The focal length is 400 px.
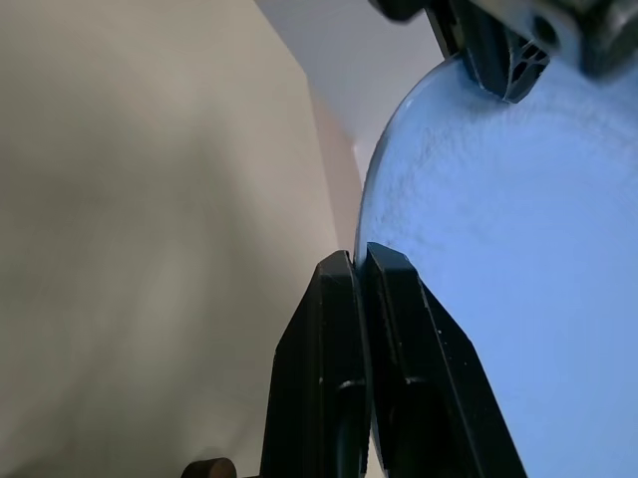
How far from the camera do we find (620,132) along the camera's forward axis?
154 mm

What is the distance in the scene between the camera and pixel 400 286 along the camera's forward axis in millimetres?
74

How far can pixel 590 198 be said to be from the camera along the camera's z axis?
0.479 ft

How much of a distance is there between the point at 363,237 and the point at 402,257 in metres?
0.010

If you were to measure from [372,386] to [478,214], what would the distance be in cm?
8.1

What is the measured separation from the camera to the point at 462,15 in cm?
10.9

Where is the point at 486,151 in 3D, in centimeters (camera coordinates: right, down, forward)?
(5.7, -2.9, 13.0)

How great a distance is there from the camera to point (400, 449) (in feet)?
0.213

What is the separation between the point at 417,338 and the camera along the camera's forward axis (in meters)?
0.066

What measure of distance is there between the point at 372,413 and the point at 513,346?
7.2 centimetres

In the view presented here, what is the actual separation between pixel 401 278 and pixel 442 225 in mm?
50

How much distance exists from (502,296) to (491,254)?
0.044ft

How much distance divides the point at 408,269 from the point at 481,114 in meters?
0.078

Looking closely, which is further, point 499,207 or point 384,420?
point 499,207

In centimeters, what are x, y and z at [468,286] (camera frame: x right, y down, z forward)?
(4.7, 1.4, 11.9)

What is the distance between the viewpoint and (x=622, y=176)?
0.509 feet

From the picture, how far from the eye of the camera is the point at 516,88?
0.410ft

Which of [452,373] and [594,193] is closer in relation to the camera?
[452,373]

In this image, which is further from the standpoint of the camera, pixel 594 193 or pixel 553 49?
pixel 594 193

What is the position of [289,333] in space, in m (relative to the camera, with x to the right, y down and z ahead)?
(-0.004, 0.017, 0.070)

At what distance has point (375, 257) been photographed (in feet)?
0.272
